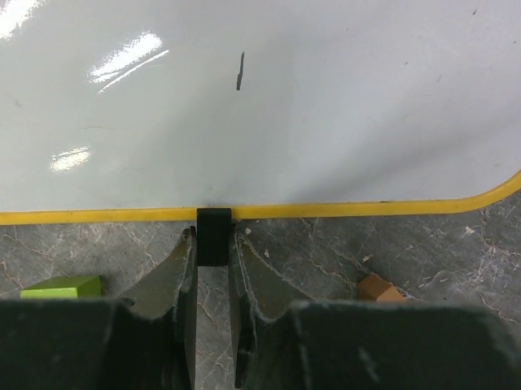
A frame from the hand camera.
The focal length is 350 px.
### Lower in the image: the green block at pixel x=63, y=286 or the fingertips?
the green block at pixel x=63, y=286

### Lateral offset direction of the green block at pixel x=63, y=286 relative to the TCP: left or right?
left

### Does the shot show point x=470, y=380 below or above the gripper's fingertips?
below

